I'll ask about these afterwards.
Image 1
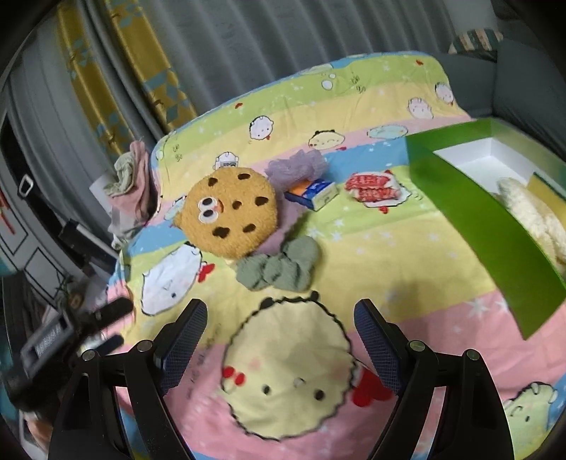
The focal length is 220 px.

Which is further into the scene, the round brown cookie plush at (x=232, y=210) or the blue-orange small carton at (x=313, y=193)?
the blue-orange small carton
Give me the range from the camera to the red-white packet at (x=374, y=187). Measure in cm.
25.4 centimetres
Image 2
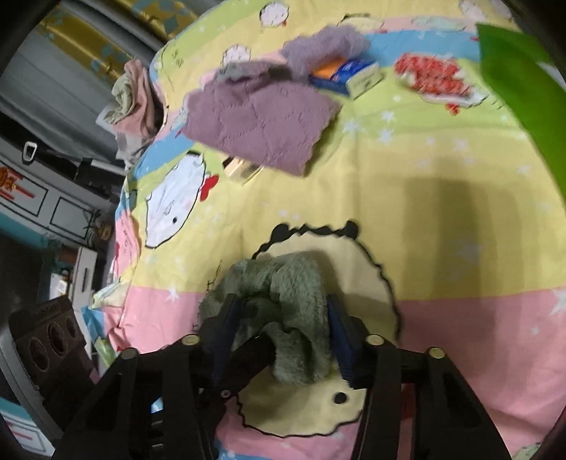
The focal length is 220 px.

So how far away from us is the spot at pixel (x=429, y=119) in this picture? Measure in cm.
12.5 centimetres
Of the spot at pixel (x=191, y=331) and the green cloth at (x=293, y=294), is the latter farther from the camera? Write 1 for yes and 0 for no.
0
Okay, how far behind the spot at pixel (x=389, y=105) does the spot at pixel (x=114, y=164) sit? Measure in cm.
86.6 centimetres
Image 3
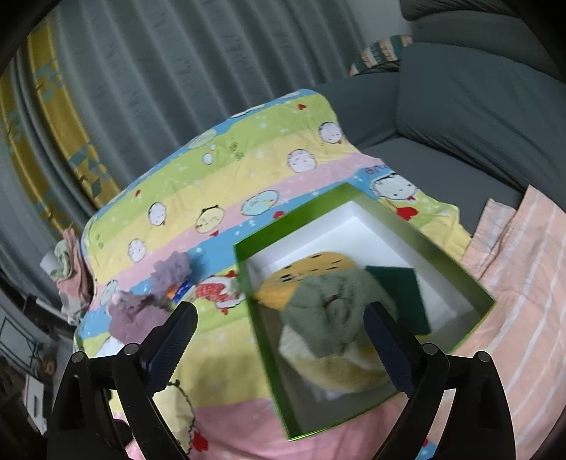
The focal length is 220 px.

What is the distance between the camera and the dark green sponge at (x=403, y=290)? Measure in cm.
20.0 centimetres
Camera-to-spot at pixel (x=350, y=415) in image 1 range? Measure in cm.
11.5 centimetres
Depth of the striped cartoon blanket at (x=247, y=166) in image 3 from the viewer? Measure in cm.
57.7 centimetres
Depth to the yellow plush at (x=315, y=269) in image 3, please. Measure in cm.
26.8 centimetres
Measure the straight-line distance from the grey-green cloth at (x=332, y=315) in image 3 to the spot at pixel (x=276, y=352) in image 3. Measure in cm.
8.8 centimetres
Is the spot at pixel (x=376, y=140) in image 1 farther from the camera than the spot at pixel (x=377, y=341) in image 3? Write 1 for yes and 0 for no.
1
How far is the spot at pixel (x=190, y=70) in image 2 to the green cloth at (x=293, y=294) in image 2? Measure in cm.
59.3 centimetres
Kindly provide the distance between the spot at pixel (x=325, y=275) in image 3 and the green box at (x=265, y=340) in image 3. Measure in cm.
9.2 centimetres
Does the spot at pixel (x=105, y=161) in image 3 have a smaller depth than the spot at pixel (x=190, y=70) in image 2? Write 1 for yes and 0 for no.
0
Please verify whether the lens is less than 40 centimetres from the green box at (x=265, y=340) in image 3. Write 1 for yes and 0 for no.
1
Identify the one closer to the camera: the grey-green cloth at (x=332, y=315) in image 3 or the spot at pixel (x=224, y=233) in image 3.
the grey-green cloth at (x=332, y=315) in image 3
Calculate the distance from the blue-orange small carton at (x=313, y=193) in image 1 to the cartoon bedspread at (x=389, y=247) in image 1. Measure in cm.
13.5 centimetres
